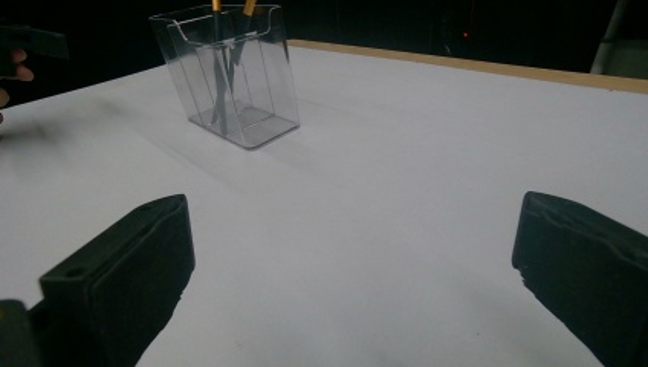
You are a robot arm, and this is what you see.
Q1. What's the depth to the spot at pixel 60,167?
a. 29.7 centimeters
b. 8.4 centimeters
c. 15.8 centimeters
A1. a

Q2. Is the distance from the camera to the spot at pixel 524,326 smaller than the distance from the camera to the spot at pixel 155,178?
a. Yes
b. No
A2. a

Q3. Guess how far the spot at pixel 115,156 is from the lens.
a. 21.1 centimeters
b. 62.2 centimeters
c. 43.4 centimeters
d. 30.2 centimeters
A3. d

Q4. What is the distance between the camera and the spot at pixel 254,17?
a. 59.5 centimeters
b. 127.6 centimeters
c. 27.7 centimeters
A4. c

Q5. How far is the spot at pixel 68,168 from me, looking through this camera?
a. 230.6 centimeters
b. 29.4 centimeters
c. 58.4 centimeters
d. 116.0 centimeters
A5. b

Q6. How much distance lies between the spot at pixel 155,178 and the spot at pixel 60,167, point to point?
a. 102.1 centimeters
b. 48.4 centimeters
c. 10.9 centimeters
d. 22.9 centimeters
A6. c

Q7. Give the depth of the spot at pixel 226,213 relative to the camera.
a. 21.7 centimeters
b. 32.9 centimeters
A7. a

